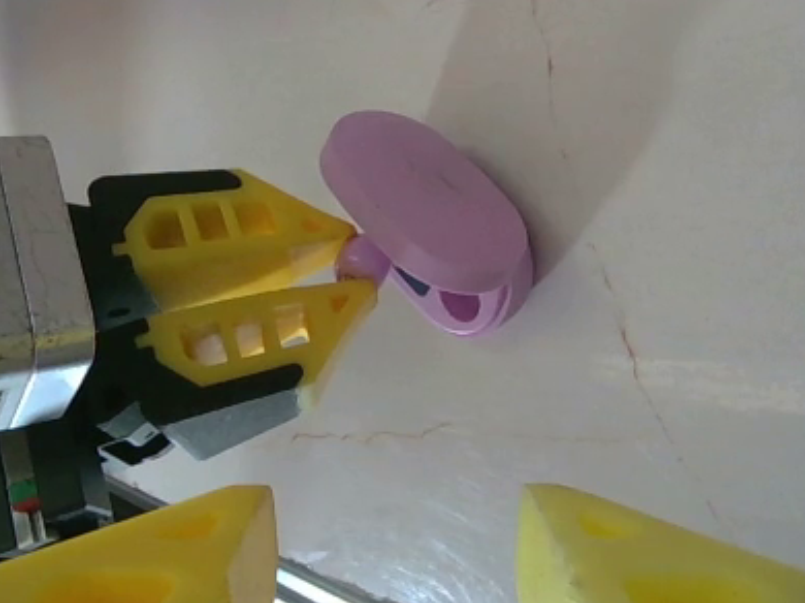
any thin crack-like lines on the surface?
Yes, there are several thin brownish lines on it.
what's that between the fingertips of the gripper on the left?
It looks like a small pink earbud.
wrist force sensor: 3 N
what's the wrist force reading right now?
3 N
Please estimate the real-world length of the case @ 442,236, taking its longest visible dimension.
It comes to about 7.0 cm.
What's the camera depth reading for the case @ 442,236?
It's 18.9 cm away.
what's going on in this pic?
A yellow-fingered gripper on the left holds a small pink earbud at an open pink case on a pale, cracked surface, with two more yellow fingertips at the bottom edge.
